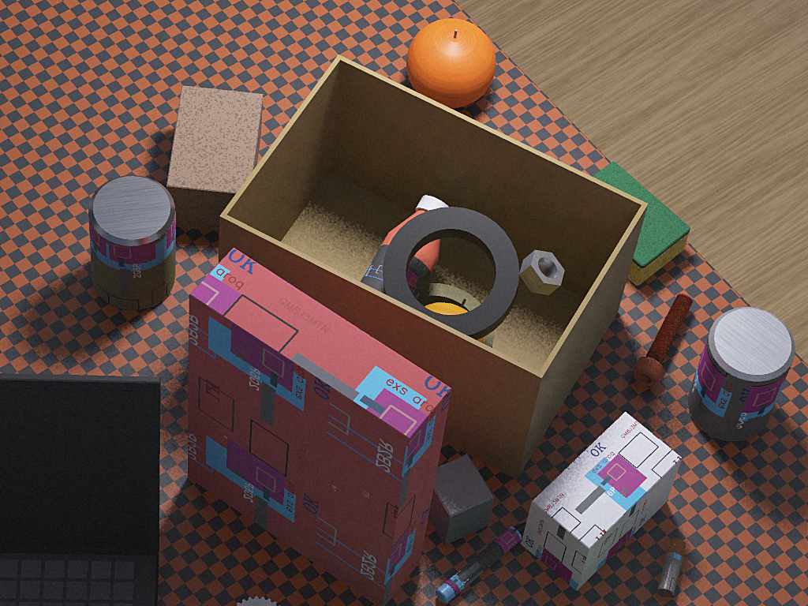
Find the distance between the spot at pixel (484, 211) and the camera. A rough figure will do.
2.2 m or so.
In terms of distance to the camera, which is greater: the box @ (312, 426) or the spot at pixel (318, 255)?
It would be the spot at pixel (318, 255).
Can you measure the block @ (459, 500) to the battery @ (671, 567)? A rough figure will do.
~0.2 m
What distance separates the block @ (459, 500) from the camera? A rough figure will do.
The block @ (459, 500) sits about 2.0 m away.
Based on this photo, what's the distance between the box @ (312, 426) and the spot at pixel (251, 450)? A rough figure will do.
About 0.1 m apart.
